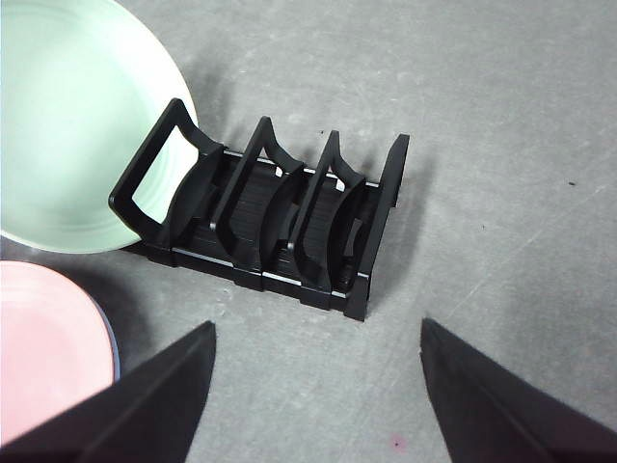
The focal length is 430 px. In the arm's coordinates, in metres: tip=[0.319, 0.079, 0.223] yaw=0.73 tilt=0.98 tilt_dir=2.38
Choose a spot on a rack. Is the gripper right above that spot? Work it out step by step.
Rack: at (280, 213)
Spot straight below the gripper: (348, 447)
Gap right in the image ~ -0.049 m
Gap up in the image ~ 0.169 m
Image right, in the arm's axes = (cos(yaw), sin(yaw)) = (cos(0.73), sin(0.73)) = (0.745, 0.667)
Image up, in the arm's axes = (-sin(yaw), cos(yaw)) = (-0.667, 0.745)
Move = gap right * image right + gap up * image up = -0.049 * (0.745, 0.667) + 0.169 * (-0.667, 0.745) = (-0.149, 0.093) m
New position = tip + move = (0.319, 0.079) + (-0.149, 0.093) = (0.170, 0.172) m
Distance to move = sqrt((-0.149)**2 + 0.093**2) = 0.176 m
Lined up (within 0.02 m)? 0.176 >= 0.02, so no
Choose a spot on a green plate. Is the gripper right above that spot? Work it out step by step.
Green plate: at (67, 116)
Spot straight below the gripper: (348, 447)
Gap right in the image ~ -0.202 m
Gap up in the image ~ 0.216 m
Image right, in the arm's axes = (cos(yaw), sin(yaw)) = (cos(0.73), sin(0.73)) = (0.745, 0.667)
Image up, in the arm's axes = (-sin(yaw), cos(yaw)) = (-0.667, 0.745)
Move = gap right * image right + gap up * image up = -0.202 * (0.745, 0.667) + 0.216 * (-0.667, 0.745) = (-0.295, 0.026) m
New position = tip + move = (0.319, 0.079) + (-0.295, 0.026) = (0.024, 0.105) m
Distance to move = sqrt((-0.295)**2 + 0.026**2) = 0.296 m
Lined up (within 0.02 m)? 0.296 >= 0.02, so no
